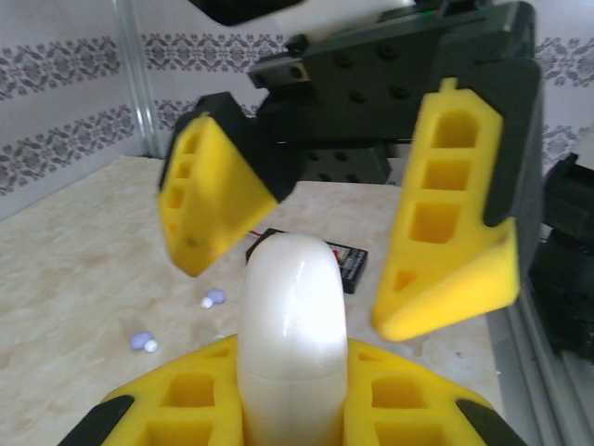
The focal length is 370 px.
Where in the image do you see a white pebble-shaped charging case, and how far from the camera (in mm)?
(290, 321), 60 mm

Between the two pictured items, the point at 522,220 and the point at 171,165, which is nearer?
the point at 522,220

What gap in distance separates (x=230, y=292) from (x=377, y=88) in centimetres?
34.0

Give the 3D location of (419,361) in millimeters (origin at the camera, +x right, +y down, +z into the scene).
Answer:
(120, 127, 339)

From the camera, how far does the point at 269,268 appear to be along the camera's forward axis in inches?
2.61

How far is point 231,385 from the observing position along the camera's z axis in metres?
0.07

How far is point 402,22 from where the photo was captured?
0.370 feet

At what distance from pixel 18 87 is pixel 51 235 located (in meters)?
0.25

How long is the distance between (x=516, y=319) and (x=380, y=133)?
352 mm

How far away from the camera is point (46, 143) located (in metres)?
0.63

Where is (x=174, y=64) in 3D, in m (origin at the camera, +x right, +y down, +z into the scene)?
(-0.244, -0.340, 0.765)

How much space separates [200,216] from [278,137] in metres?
0.06

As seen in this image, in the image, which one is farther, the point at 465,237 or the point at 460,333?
the point at 460,333

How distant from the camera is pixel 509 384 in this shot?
32.5 centimetres

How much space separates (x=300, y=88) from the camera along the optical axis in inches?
6.17

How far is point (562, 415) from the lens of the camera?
0.29m

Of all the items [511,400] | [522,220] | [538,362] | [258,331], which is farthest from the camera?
[538,362]

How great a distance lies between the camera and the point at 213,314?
0.40 metres
